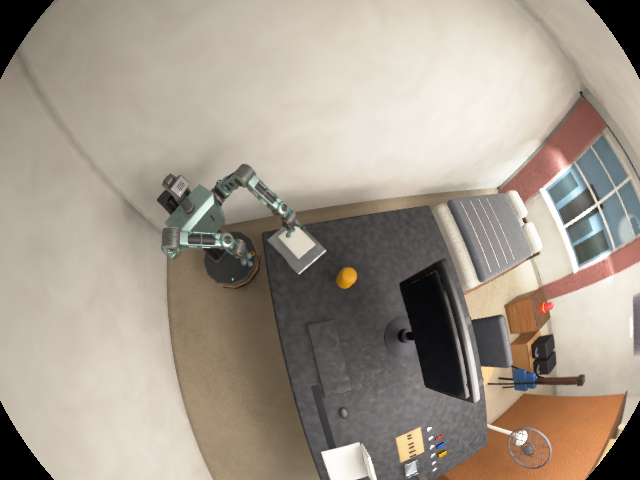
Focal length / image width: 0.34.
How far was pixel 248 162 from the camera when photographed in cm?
157.6

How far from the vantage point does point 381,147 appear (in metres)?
1.748

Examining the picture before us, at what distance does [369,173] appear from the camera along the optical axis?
2.080 metres

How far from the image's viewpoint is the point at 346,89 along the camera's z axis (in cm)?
115.6

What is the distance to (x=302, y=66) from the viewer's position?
3.123 ft

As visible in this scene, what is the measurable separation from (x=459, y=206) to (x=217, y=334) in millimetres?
2869

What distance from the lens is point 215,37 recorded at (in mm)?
645

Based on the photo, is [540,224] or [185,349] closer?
[185,349]

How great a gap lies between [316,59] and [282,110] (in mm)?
412

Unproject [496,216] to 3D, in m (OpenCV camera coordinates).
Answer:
(2.166, -0.288, 2.018)

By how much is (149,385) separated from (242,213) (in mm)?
1978

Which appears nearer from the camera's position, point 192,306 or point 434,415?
point 434,415

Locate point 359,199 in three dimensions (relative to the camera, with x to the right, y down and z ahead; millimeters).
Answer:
(472, -484, 2522)

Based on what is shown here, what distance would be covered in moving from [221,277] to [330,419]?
1.492 meters

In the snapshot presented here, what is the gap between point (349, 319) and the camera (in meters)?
1.324

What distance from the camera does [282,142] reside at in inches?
58.32

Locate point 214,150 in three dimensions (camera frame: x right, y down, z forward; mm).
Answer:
(-772, -655, 1357)

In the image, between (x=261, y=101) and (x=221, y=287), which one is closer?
(x=261, y=101)

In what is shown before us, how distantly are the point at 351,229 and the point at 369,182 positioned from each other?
0.896 metres

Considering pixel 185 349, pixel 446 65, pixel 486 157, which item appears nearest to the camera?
pixel 446 65

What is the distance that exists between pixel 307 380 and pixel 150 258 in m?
1.909

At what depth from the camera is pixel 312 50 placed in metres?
0.864

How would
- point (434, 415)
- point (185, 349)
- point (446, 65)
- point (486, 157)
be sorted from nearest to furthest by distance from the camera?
point (446, 65)
point (434, 415)
point (185, 349)
point (486, 157)
